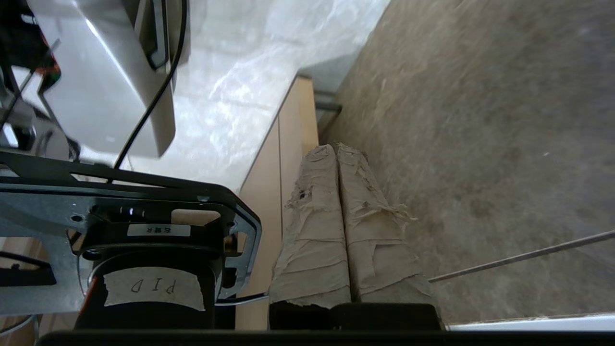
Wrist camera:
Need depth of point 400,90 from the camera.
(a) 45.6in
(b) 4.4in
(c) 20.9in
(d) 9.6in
c
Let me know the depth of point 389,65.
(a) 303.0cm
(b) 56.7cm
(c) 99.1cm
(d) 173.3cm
b
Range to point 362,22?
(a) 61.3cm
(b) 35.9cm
a
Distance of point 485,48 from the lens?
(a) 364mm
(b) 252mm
a
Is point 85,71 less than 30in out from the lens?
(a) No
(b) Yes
b
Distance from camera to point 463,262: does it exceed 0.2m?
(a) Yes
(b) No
a
